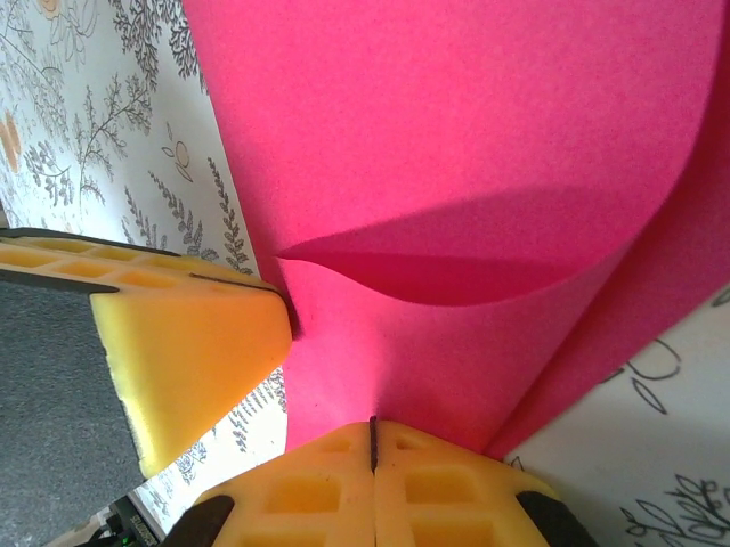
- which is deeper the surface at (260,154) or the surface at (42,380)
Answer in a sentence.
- Of the surface at (260,154) and the surface at (42,380), the camera is farther from the surface at (260,154).
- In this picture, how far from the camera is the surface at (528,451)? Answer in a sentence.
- The surface at (528,451) lies at roughly 6.9 centimetres from the camera.
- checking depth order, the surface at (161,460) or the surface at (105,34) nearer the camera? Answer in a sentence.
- Between the surface at (161,460) and the surface at (105,34), the one closer to the camera is the surface at (161,460).
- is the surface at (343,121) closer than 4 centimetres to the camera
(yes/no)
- no
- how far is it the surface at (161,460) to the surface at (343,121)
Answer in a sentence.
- The 3D distance between the surface at (161,460) and the surface at (343,121) comes to 6.9 centimetres.
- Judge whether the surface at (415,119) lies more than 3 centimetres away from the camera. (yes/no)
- yes
